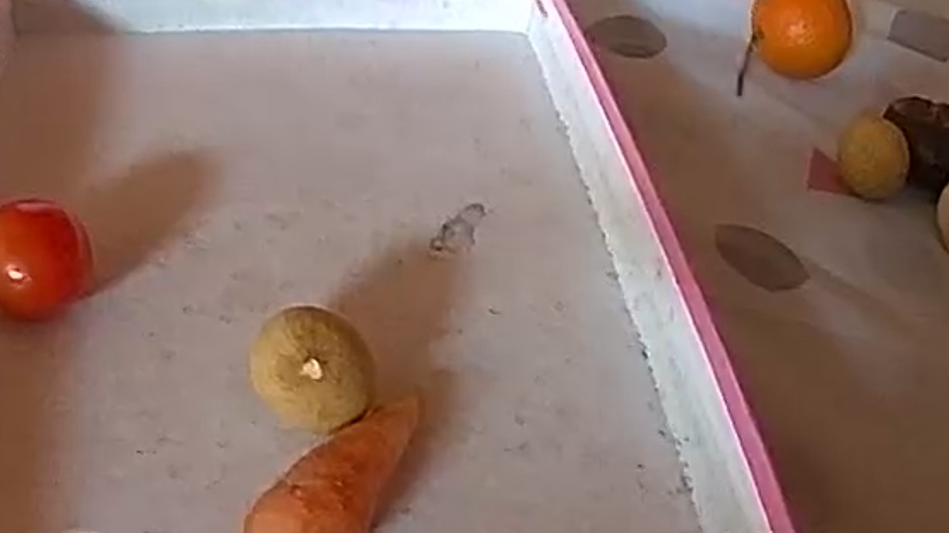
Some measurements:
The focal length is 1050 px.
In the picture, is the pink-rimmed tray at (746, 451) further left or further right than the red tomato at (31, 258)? right
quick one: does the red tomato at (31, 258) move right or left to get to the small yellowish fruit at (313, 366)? right
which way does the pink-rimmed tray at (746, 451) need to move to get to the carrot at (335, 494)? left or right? left
